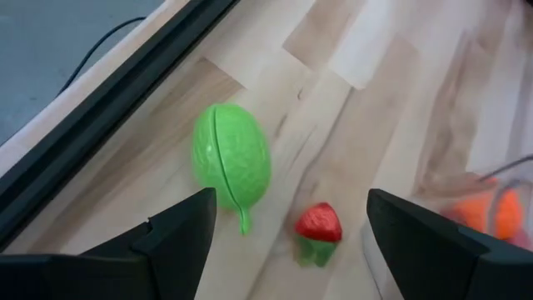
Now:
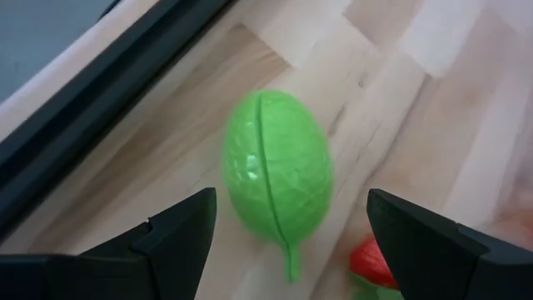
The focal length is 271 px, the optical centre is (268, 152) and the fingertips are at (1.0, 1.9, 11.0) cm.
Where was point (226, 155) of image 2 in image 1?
[193, 148]
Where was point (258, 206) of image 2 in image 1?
[215, 178]
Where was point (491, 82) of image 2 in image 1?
[404, 90]
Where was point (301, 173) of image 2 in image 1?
[244, 155]
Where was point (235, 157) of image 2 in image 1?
[198, 147]
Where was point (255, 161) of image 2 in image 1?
[211, 148]
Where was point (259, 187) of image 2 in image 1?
[215, 165]
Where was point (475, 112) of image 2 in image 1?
[393, 113]
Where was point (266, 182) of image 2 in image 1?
[220, 162]
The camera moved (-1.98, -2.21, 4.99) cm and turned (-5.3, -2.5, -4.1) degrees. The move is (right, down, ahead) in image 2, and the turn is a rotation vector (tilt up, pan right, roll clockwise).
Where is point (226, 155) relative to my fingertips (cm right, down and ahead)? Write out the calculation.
In image 1: (193, 148)
Lens distortion: small
With the camera's turn undone = (193, 148) rotated by (5.3, 2.5, 4.1) degrees = (207, 118)
Shift in y = 118 - 155 = -37 px
Pixels from centre = 118 - 152 = -34 px
Depth = (focal length * move down - pixels from centre * move ahead) / shift = (271 * (-2.21) - (-34) * 4.99) / (-37) = (-598.91 - (-169.66)) / (-37) = -429.25 / (-37) = 11.6 cm
Right of the camera = (x - centre x) * depth / focal length = (226 - 268) * 11.6 / 271 = -1.8 cm
Down from the camera = (y - centre y) * depth / focal length = (155 - 152) * 11.6 / 271 = 0.1 cm
From the fingertips = (right, down, depth) - fingertips = (-1.8, 0.1, 11.6) - (1.0, 1.9, 11.0) = (-2.8, -1.8, 0.6) cm
Is that point where the fingertips would close? maybe
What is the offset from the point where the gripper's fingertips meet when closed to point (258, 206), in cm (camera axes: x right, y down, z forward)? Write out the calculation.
In image 1: (215, 178)
Lens distortion: small
With the camera's turn undone = (215, 178) rotated by (5.3, 2.5, 4.1) degrees = (227, 149)
Shift in y = 149 - 206 = -57 px
Pixels from centre = 149 - 152 = -3 px
Depth = (focal length * move down - pixels from centre * move ahead) / shift = (271 * (-2.21) - (-3) * 4.99) / (-57) = (-598.91 - (-14.97)) / (-57) = -583.94 / (-57) = 10.2 cm
Right of the camera = (x - centre x) * depth / focal length = (258 - 268) * 10.2 / 271 = -0.4 cm
Down from the camera = (y - centre y) * depth / focal length = (206 - 152) * 10.2 / 271 = 2.0 cm
From the fingertips = (right, down, depth) - fingertips = (-0.4, 2.0, 10.2) - (1.0, 1.9, 11.0) = (-1.4, 0.1, -0.8) cm
Is that point where the fingertips would close? yes
